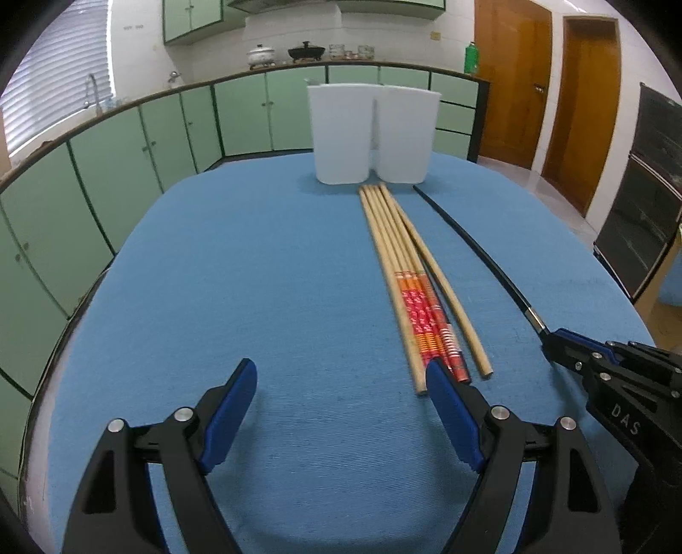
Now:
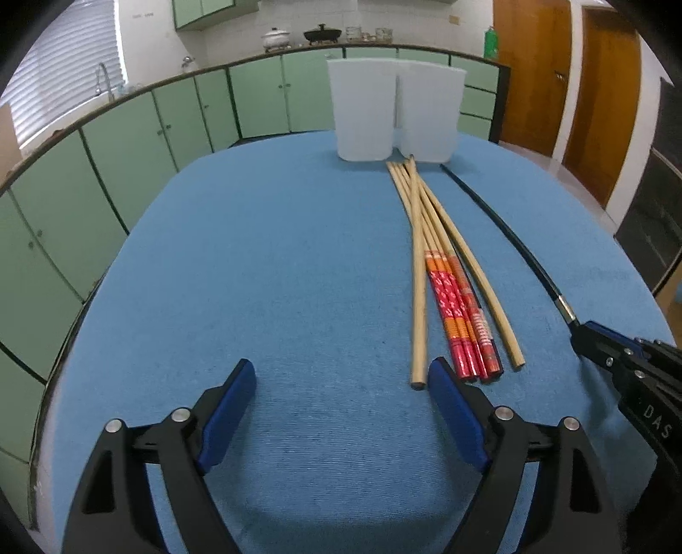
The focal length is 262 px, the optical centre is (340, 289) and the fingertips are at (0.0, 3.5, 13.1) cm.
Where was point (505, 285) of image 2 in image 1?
[474, 300]
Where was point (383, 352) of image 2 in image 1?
[361, 365]
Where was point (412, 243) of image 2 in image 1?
[386, 263]
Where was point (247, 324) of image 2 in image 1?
[237, 337]
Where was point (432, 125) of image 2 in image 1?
[406, 148]
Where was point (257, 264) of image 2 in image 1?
[243, 281]
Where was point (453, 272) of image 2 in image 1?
[423, 290]
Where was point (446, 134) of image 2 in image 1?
[420, 157]
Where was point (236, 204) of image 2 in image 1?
[221, 226]
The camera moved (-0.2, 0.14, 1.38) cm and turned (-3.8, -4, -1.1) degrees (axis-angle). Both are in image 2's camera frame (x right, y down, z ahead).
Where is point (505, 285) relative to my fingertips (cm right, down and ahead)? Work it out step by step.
Match in image 1: (474, 300)
Lens distortion: too large to triangulate
Estimated depth ≈ 15.1 cm
Right of the camera ≈ 11.1 cm
Down from the camera ≈ -0.3 cm
From the fingertips = (right, down, depth) - fingertips = (11.1, -0.3, 15.1) - (0.0, 3.5, 13.1) = (11.1, -3.8, 2.0) cm
If I closed now, would that point be between the fingertips? no
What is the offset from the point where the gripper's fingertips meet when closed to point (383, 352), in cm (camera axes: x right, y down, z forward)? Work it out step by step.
Match in image 1: (361, 365)
Lens distortion: small
Corrected for the turn = (361, 365) rotated by (3.8, 4, 1.1) degrees = (378, 348)
Disparity in x = 378 - 383 = -5 px, too small to triangulate
Estimated depth ≈ 12.9 cm
Right of the camera = (x - centre x) × depth / focal length = (383 - 340) × 12.9 / 262 = 2.1 cm
Down from the camera = (y - centre y) × depth / focal length = (352 - 289) × 12.9 / 262 = 3.1 cm
From the fingertips = (right, down, depth) - fingertips = (2.1, 3.1, 12.9) - (0.0, 3.5, 13.1) = (2.1, -0.4, -0.2) cm
If I closed now, would that point be between the fingertips? maybe
